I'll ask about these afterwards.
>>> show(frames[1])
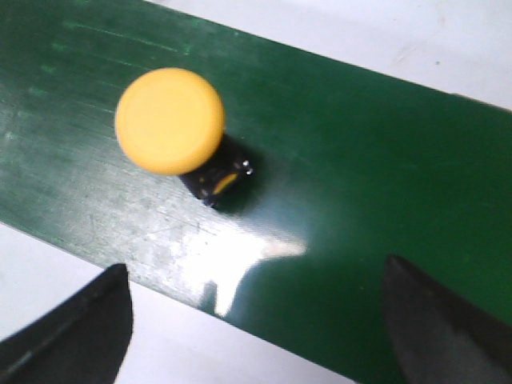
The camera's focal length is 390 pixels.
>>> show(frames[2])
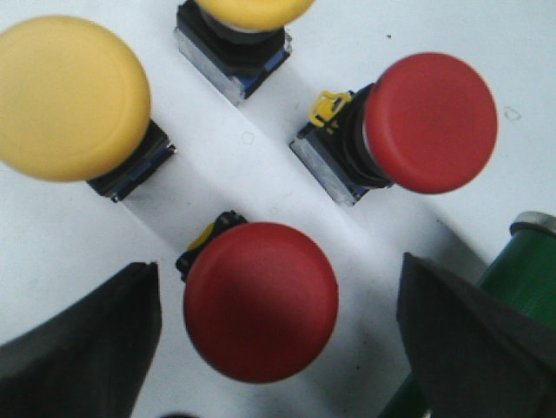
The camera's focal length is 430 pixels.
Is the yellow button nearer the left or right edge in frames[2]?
left

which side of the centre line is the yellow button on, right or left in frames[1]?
left

